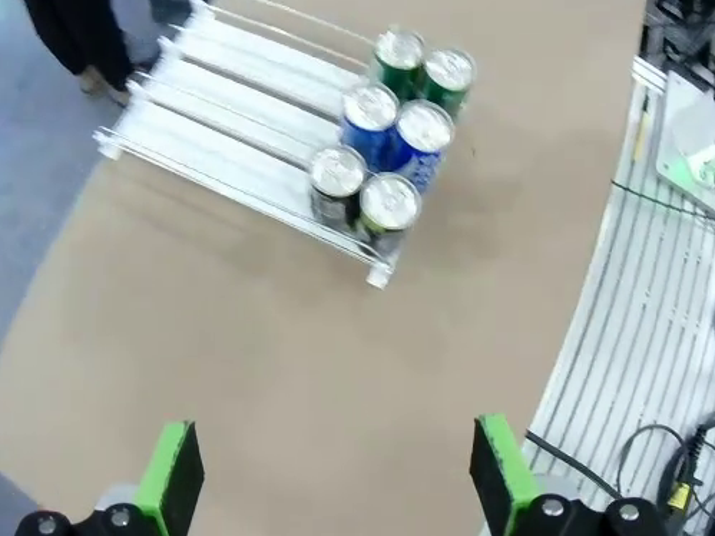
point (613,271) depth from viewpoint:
0.741 meters
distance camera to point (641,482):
0.668 meters
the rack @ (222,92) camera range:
0.602 meters
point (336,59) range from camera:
0.630 meters
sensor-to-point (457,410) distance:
0.548 meters
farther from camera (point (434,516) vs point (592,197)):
Point (592,197)
